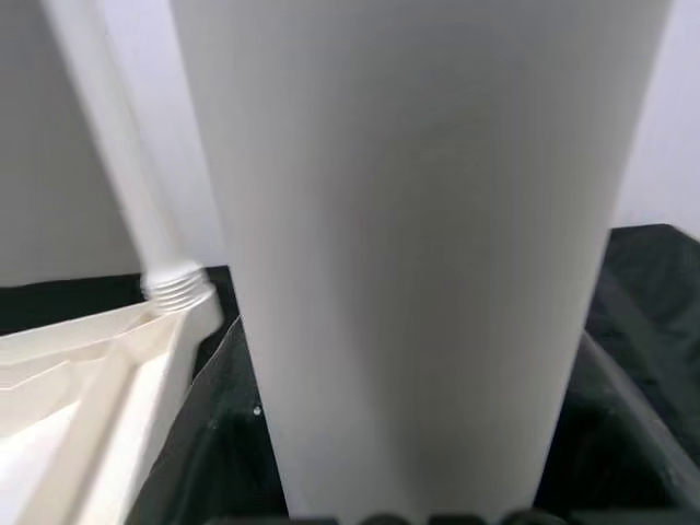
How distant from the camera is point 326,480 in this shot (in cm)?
6.3

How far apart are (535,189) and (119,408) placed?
0.338 m

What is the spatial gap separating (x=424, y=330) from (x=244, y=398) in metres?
0.028

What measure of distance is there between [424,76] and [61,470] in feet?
1.033

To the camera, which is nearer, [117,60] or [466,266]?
[466,266]

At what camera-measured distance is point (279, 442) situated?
0.063 m

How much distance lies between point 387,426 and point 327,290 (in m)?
0.023

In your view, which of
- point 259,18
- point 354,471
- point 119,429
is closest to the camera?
point 259,18

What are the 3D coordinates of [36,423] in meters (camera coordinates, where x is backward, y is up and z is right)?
(-0.326, -0.126, -0.232)

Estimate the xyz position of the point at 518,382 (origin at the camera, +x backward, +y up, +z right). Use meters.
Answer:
(-0.062, -0.018, 0.024)

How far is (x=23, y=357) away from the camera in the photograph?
14.21 inches

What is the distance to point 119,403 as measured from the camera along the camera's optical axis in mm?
314

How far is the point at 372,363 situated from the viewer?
0.194 ft

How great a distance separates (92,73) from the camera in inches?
12.86

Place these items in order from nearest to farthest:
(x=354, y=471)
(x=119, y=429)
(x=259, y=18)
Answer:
(x=259, y=18)
(x=354, y=471)
(x=119, y=429)

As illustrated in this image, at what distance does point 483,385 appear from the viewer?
61 mm

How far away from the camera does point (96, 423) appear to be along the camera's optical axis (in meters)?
0.294

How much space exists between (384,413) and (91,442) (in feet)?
0.958

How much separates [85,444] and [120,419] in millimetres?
26

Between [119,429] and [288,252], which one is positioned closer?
[288,252]

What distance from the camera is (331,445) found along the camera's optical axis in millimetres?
63

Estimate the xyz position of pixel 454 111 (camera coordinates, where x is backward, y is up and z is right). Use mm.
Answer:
(-46, 15, 11)

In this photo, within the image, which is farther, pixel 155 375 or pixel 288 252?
pixel 155 375
